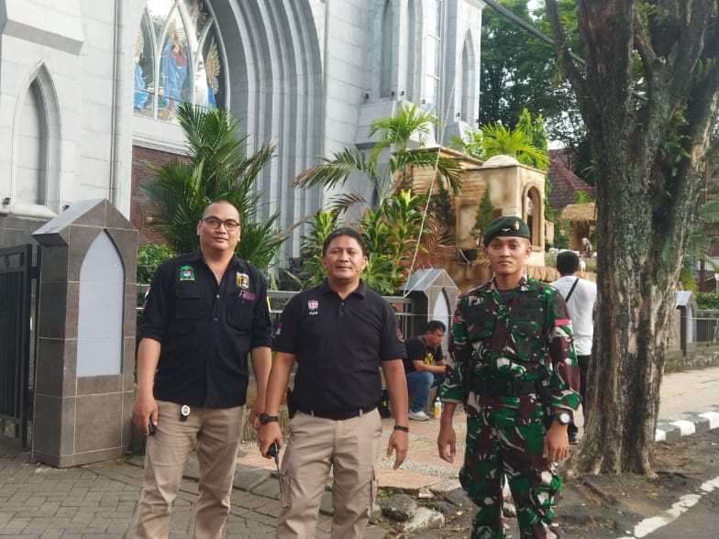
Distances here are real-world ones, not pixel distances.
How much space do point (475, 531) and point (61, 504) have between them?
2624mm

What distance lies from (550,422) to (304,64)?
18706 mm

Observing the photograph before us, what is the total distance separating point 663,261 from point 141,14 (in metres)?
13.7

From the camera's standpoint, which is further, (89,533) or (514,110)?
(514,110)

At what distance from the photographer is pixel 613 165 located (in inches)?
267

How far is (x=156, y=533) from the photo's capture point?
3602 mm

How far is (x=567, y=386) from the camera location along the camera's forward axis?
370 cm

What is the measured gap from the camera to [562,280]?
743 cm

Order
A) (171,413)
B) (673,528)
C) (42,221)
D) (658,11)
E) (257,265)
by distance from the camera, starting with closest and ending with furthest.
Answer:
(171,413) < (673,528) < (658,11) < (257,265) < (42,221)

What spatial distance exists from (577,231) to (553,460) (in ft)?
60.8

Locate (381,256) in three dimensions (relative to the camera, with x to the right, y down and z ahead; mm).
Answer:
(308, -185, 11349)

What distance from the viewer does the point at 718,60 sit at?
716cm

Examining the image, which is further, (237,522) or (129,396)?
(129,396)

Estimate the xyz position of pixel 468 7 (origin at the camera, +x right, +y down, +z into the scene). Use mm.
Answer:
(3197, -7723, 24174)

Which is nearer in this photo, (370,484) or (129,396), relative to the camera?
(370,484)

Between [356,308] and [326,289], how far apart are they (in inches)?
6.5

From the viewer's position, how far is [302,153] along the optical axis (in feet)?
69.9

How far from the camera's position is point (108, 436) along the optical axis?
19.8 feet

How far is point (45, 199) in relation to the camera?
15335 millimetres

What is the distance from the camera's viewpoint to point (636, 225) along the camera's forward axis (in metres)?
6.75

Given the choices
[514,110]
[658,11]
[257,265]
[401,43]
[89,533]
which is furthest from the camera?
[514,110]

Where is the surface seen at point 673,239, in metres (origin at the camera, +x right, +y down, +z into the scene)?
(2.64, -0.25, 6.95)

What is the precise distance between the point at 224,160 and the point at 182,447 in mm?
5549
